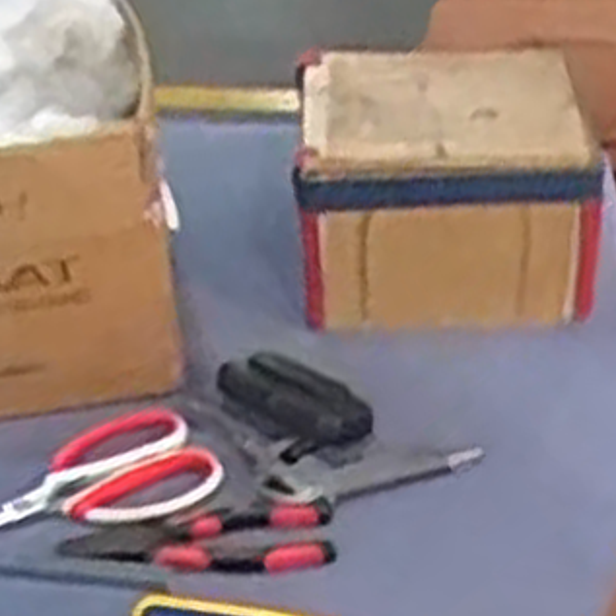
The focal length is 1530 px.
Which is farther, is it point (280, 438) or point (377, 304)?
point (377, 304)

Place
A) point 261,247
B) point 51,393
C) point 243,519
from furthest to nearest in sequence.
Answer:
point 261,247 > point 51,393 > point 243,519

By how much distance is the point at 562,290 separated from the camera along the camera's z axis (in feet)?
3.520

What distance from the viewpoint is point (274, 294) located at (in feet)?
3.908

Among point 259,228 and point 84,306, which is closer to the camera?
point 84,306

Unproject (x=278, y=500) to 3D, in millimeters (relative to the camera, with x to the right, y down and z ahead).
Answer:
(-18, 116, 927)

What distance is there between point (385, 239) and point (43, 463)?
272mm

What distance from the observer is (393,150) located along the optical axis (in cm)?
104.1

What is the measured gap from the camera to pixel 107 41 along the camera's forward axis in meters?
1.069

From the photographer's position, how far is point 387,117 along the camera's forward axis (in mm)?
1082

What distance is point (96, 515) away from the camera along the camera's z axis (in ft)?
3.037

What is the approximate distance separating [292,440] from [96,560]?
0.484ft

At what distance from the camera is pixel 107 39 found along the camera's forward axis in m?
1.072

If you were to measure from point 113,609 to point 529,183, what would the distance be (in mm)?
404

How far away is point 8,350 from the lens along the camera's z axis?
99.3 cm

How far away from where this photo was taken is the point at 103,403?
1021 millimetres

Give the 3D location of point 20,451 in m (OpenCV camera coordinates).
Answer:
(-0.180, 0.091, 0.989)

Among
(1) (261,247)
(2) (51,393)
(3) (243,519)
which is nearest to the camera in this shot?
(3) (243,519)

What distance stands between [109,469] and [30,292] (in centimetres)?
11.9

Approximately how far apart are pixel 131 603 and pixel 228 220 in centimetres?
42.3

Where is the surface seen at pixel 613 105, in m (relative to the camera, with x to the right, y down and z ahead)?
(0.427, -0.284, 2.131)

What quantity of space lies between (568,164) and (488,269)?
9.1 centimetres

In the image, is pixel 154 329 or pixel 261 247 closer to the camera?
pixel 154 329
